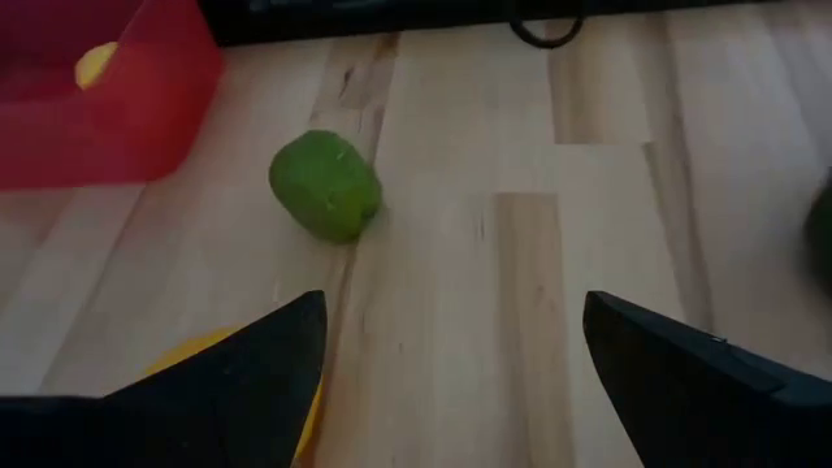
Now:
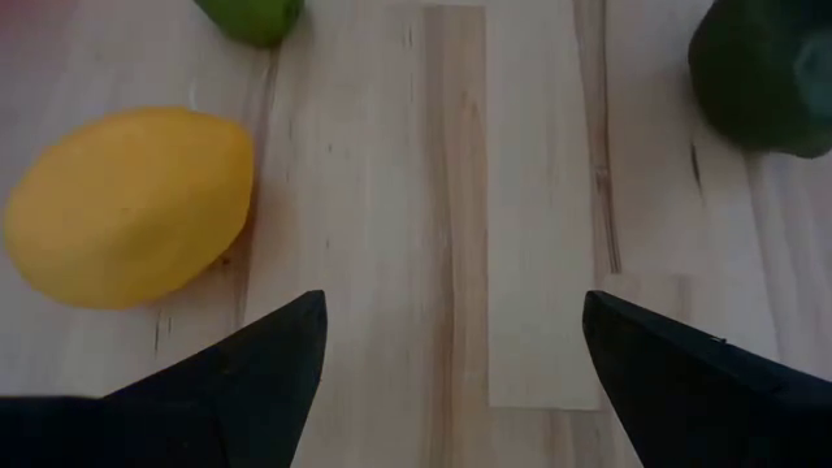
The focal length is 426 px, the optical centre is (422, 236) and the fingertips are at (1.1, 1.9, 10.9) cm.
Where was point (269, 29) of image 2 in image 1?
[348, 227]
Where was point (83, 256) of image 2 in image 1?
out of view
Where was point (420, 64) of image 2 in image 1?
[492, 255]
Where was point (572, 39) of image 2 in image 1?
[657, 222]
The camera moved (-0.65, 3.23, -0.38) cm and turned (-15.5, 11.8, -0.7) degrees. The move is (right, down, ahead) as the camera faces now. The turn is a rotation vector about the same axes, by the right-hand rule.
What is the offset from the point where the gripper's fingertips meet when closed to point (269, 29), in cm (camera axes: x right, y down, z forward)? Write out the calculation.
Match in image 1: (348, 227)
Lens distortion: small
Without the rotation = (348, 227) rotated by (15.5, -11.8, 0.7) degrees = (247, 102)
Disparity in y = 102 - 29 = 73 px
Pixels from centre = 102 - 236 = -134 px
Depth = (focal length * move down - pixels from centre * move ahead) / disparity = (426 * 3.23 - (-134) * (-0.38)) / 73 = (1375.98 - 50.92) / 73 = 1325.06 / 73 = 18.2 cm
Right of the camera = (x - centre x) * depth / focal length = (269 - 422) * 18.2 / 426 = -6.5 cm
Down from the camera = (y - centre y) * depth / focal length = (29 - 236) * 18.2 / 426 = -8.8 cm
From the fingertips = (right, down, depth) - fingertips = (-6.5, -8.8, 18.2) - (1.1, 1.9, 10.9) = (-7.6, -10.7, 7.3) cm
Would closing now pinch that exact spot? no
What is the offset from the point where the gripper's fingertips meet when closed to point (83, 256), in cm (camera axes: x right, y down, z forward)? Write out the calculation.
Match in image 1: out of view, so can't triangulate
Depth: about 11.4 cm
Right of the camera = (x - centre x) * depth / focal length = (83 - 422) * 11.4 / 426 = -9.1 cm
Down from the camera = (y - centre y) * depth / focal length = (256 - 236) * 11.4 / 426 = 0.5 cm
From the fingertips = (right, down, depth) - fingertips = (-9.1, 0.5, 11.4) - (1.1, 1.9, 10.9) = (-10.2, -1.4, 0.5) cm
Would closing now pinch that exact spot? no
